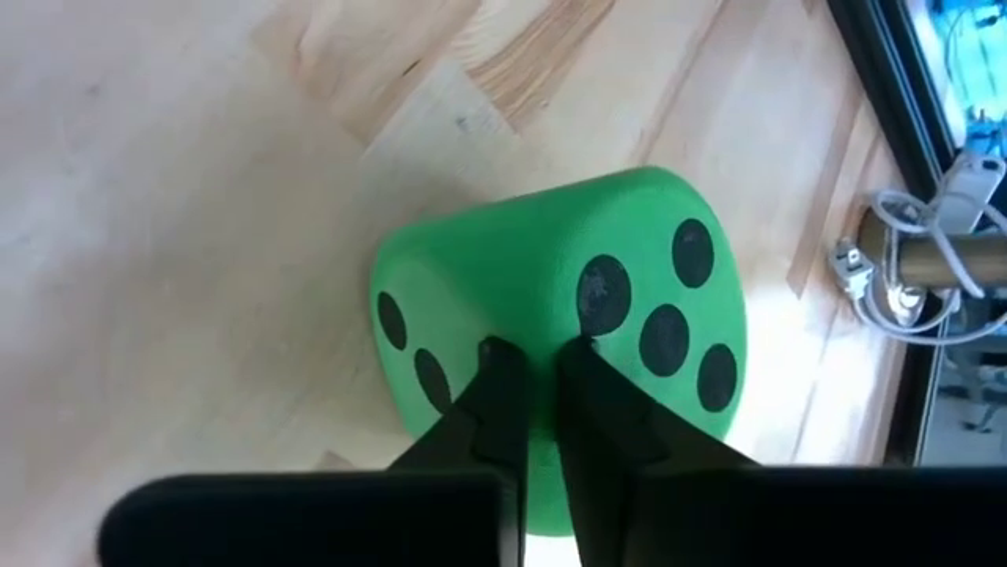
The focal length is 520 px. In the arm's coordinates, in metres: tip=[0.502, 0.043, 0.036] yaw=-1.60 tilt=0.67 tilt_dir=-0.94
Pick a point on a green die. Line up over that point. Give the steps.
Green die: pixel (592, 259)
Where the gripper would land: (452, 349)
Offset right in the picture ≈ 0.000 m
Offset up in the picture ≈ 0.022 m
Picture right, in the arm's axes = (cos(yaw), sin(yaw)) = (cos(-1.60), sin(-1.60)) = (-0.029, -1.000)
Picture up, in the arm's axes = (-sin(yaw), cos(yaw)) = (1.000, -0.029)
Move = offset right · picture right + offset up · picture up = 0.000 · (-0.029, -1.000) + 0.022 · (1.000, -0.029) = (0.022, -0.001) m
New position = tip + move = (0.502, 0.043) + (0.022, -0.001) = (0.524, 0.042) m
Length of the move = √(0.022² + (-0.001)²) = 0.022 m
Lined up before the move (within 0.02 m)? 0.022 ≥ 0.02, so no
